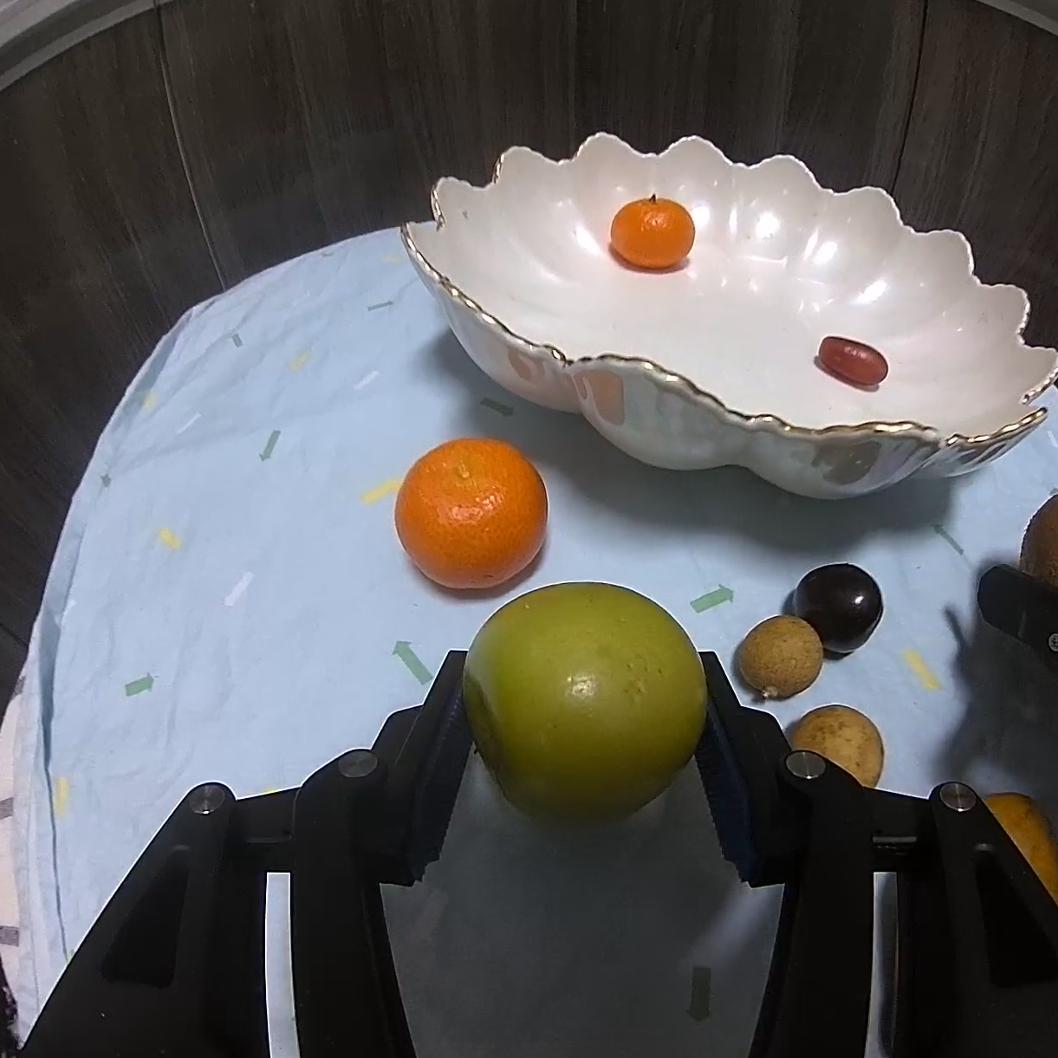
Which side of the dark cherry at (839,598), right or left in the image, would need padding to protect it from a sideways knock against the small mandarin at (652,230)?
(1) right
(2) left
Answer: 2
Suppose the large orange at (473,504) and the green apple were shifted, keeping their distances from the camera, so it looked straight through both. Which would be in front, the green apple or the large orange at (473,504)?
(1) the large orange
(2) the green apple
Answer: 2
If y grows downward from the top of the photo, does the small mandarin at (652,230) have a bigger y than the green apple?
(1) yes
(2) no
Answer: 2
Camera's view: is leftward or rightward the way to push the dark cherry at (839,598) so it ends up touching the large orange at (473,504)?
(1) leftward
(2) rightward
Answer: 1
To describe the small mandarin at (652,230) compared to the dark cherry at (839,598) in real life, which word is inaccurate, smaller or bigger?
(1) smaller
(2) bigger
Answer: 1
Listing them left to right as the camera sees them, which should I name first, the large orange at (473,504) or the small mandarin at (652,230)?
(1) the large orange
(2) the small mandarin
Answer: 1
